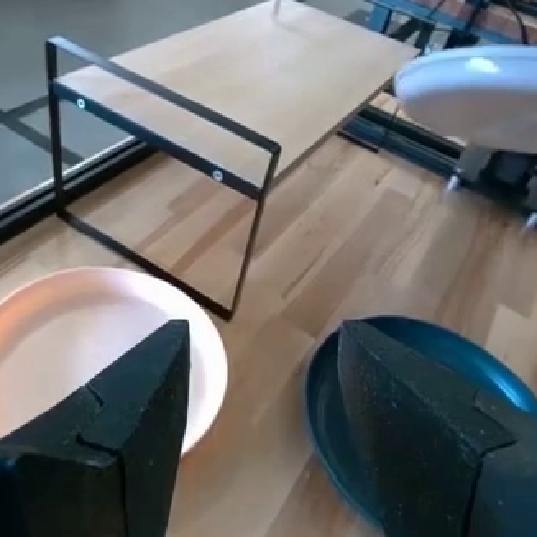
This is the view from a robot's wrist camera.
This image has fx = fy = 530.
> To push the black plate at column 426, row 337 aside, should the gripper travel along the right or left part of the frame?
right
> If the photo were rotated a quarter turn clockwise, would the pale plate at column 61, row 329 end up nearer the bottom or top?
top
